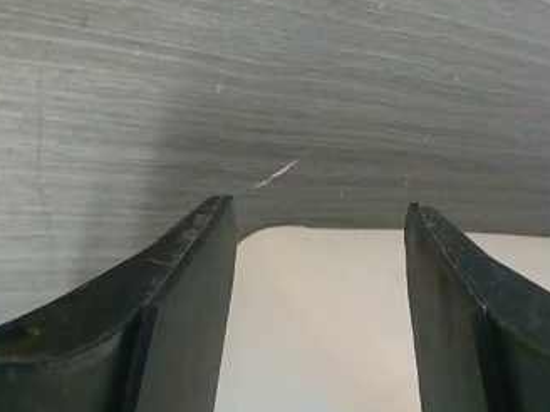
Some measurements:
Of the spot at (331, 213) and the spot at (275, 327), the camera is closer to the spot at (275, 327).
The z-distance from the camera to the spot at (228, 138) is 30 cm.
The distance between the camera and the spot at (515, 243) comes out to 40 cm.
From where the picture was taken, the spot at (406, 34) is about 32 cm away.
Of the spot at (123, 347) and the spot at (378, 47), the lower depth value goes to the spot at (123, 347).
